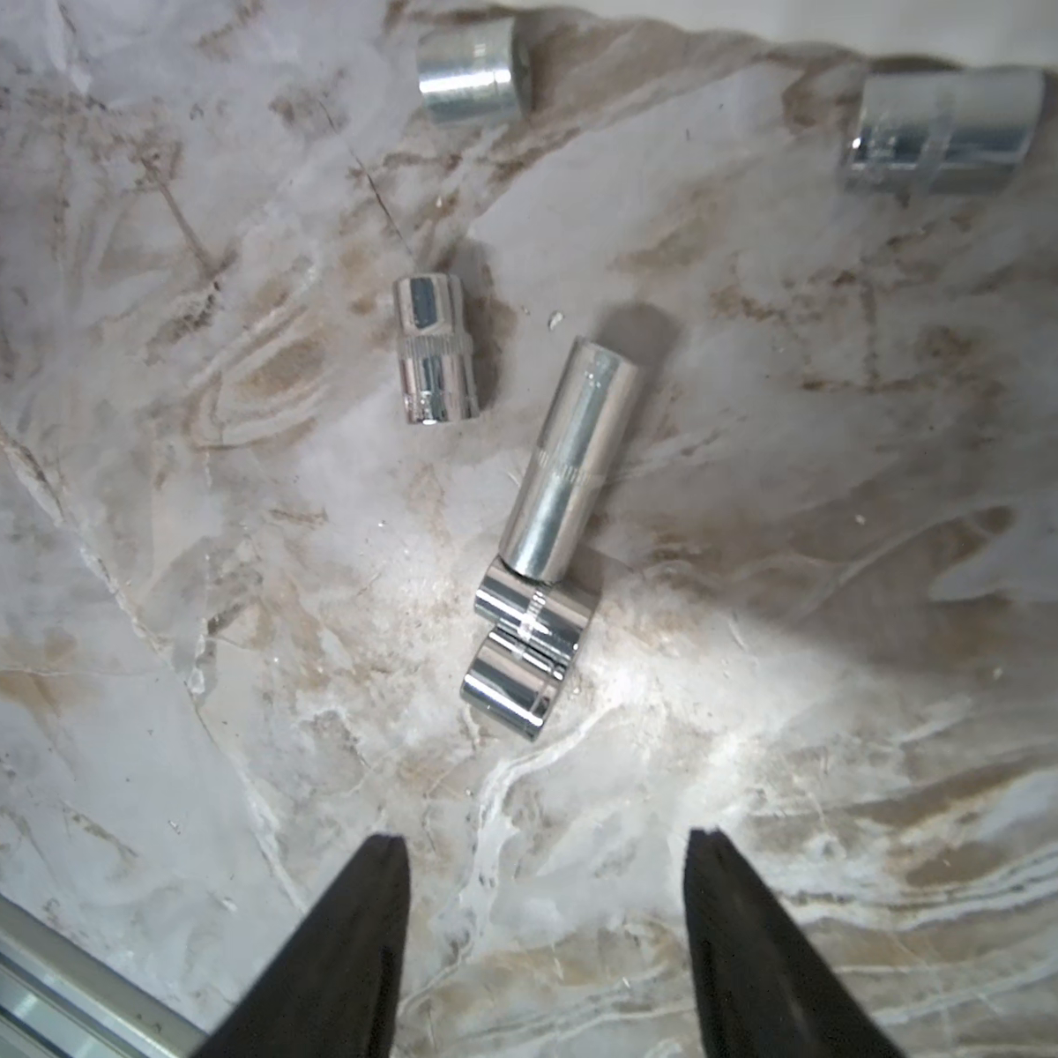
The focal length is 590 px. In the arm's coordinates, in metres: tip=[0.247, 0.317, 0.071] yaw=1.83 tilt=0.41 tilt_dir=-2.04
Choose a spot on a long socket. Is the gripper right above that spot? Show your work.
Long socket: at (571, 472)
Where the gripper would land: (622, 700)
Offset right in the picture ~ -0.010 m
Offset up in the picture ~ 0.053 m
Picture right, in the arm's axes = (cos(yaw), sin(yaw)) = (cos(1.83), sin(1.83)) = (-0.256, 0.967)
Picture up, in the arm's axes = (-sin(yaw), cos(yaw)) = (-0.967, -0.256)
Move = offset right * picture right + offset up * picture up = -0.010 * (-0.256, 0.967) + 0.053 * (-0.967, -0.256) = (-0.049, -0.023) m
New position = tip + move = (0.247, 0.317) + (-0.049, -0.023) = (0.198, 0.294) m
Length of the move = sqrt((-0.049)**2 + (-0.023)**2) = 0.054 m
Lined up (within 0.02 m)? 0.054 >= 0.02, so no
